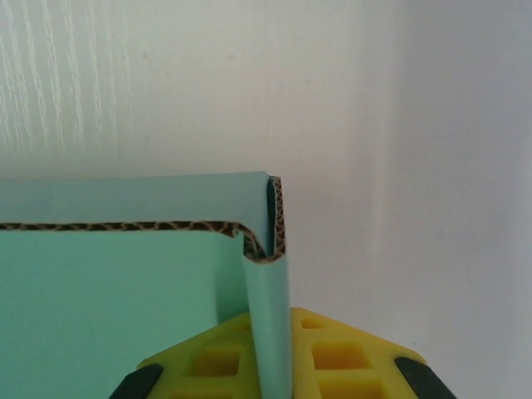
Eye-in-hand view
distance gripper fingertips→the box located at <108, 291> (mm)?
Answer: 62 millimetres
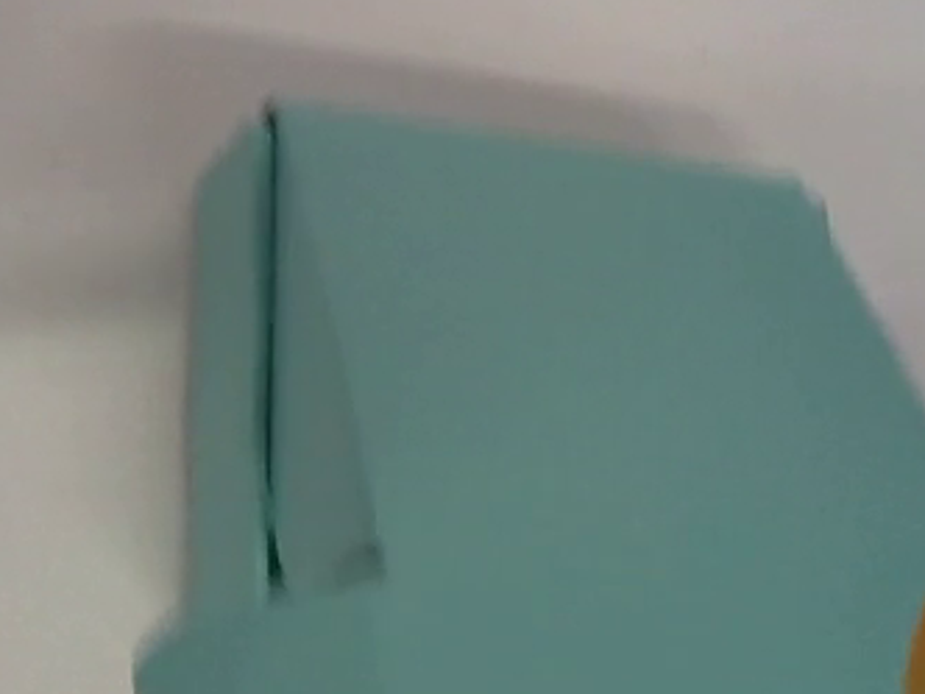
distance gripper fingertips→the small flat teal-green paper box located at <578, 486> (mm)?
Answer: 104 millimetres
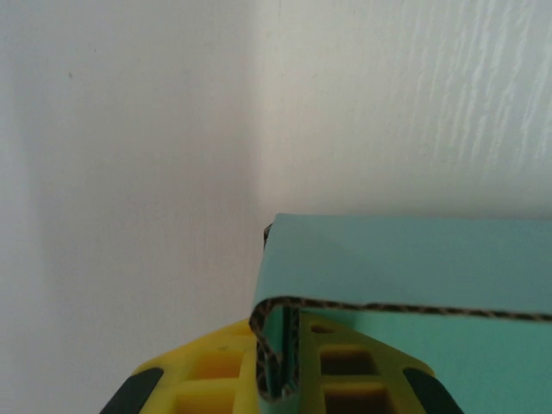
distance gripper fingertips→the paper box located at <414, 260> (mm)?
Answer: 43 millimetres
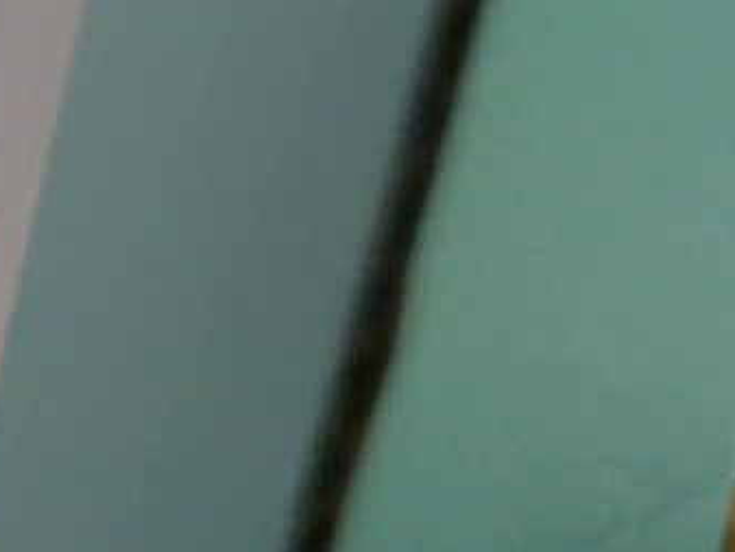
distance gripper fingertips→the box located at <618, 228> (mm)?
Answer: 53 millimetres
